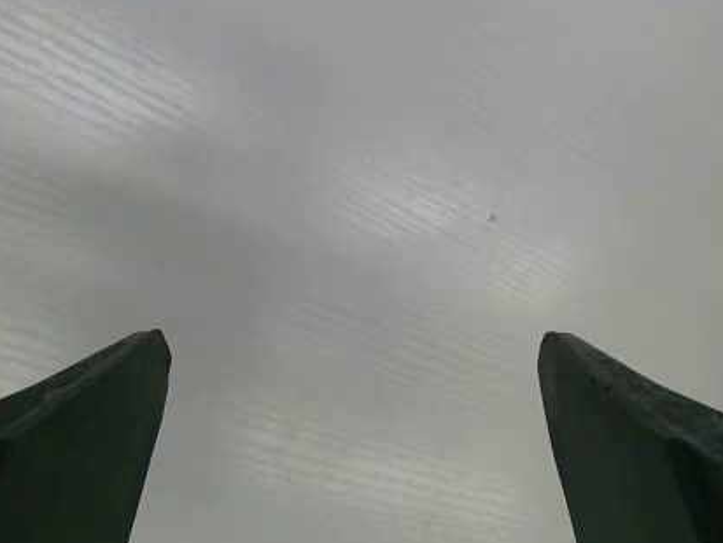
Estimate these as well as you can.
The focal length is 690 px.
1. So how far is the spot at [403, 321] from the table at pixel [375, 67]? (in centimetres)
9.7
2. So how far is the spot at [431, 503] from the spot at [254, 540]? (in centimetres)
7.4
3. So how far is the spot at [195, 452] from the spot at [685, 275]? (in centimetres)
22.4
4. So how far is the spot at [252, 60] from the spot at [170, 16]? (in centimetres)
3.0
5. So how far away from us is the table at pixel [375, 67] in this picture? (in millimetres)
252
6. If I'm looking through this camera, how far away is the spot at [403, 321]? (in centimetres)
27.1
